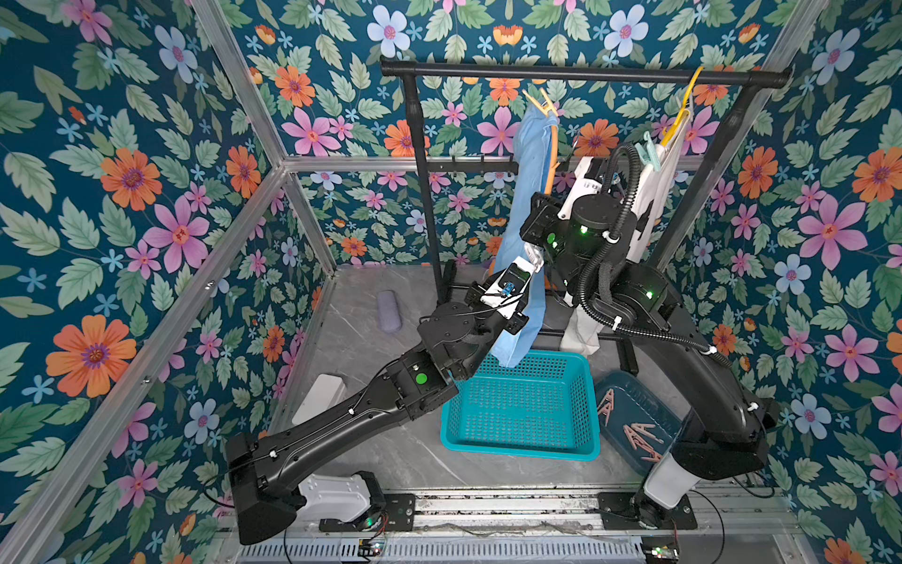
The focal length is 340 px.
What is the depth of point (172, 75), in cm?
63.9
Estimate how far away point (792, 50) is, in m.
0.736
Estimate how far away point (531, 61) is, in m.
0.768
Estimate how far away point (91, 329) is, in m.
0.508
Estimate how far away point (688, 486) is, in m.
0.548
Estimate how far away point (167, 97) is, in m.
0.627
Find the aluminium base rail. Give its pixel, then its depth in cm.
(451, 527), 73.3 cm
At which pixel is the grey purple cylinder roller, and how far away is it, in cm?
(386, 299), 110.6 cm
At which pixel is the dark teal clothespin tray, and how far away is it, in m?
(632, 413), 0.890 m
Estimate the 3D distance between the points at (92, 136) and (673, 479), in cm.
104.0
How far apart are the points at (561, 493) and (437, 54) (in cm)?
102.0
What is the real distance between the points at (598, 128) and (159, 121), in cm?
92.9
